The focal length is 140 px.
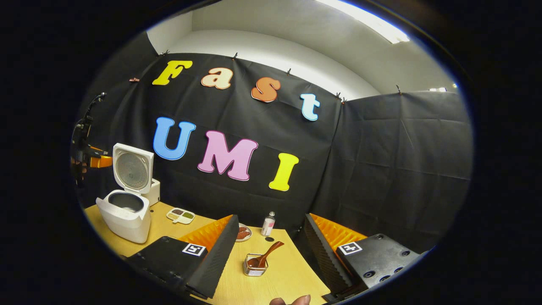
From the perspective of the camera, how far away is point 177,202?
753 mm

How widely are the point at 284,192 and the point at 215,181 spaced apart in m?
0.504

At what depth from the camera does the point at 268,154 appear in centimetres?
94.3

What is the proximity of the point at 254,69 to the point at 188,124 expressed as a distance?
2.366 ft

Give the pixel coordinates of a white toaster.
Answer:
(154, 191)

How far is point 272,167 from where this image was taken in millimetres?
951

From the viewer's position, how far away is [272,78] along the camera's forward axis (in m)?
0.961

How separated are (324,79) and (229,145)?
1435mm

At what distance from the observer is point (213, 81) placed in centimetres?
80.3

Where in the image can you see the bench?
[279, 271]

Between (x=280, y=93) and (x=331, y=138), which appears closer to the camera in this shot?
(x=280, y=93)

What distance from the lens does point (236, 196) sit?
2.875 feet

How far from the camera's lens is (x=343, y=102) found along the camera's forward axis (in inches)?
47.57

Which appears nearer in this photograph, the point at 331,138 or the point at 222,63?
the point at 222,63

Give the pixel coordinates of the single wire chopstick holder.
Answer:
(255, 273)

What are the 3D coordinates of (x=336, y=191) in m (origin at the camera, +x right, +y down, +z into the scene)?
(0.499, 0.317, 0.937)

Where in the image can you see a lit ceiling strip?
(374, 23)

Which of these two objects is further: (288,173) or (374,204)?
(288,173)

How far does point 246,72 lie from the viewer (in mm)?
893

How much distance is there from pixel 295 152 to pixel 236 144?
433 mm

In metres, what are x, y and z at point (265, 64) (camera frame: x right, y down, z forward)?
(-0.063, -0.973, 1.013)
